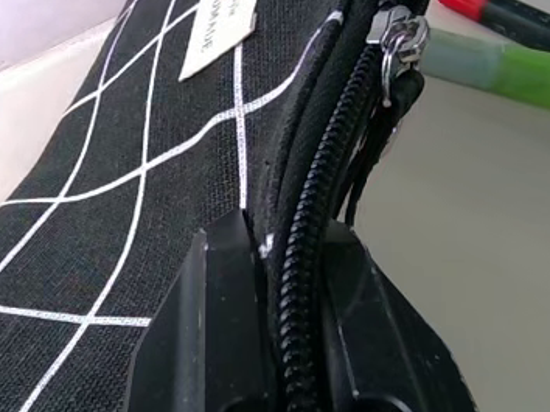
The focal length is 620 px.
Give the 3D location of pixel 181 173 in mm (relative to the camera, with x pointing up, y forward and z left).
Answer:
(7, 127, 20)

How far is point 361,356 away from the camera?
0.065 meters

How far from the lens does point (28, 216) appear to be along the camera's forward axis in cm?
15.1

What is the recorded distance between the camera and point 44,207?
0.152 metres

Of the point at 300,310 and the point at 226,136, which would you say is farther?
the point at 226,136

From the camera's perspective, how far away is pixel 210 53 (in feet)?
0.467

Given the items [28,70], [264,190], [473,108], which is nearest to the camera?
[264,190]

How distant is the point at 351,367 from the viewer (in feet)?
0.209

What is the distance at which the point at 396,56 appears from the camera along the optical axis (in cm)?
9.1

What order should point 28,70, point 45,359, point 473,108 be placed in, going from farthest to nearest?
point 473,108
point 28,70
point 45,359

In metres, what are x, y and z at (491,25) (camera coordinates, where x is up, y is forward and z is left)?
(0.090, 0.317, -0.108)

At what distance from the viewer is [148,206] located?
0.129 m

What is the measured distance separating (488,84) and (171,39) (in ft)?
0.504

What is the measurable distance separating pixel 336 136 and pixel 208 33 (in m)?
0.078

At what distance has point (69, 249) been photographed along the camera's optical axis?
13.4 cm

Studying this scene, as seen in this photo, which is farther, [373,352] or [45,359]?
[45,359]

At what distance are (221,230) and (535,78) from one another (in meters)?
0.222

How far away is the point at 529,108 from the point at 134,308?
208mm

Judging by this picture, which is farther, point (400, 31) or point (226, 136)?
point (226, 136)

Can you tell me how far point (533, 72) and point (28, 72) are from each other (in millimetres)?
199

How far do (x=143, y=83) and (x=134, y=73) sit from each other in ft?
0.035

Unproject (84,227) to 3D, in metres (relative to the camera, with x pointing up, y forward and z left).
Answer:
(-0.005, 0.137, 0.044)

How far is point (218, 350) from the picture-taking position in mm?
62
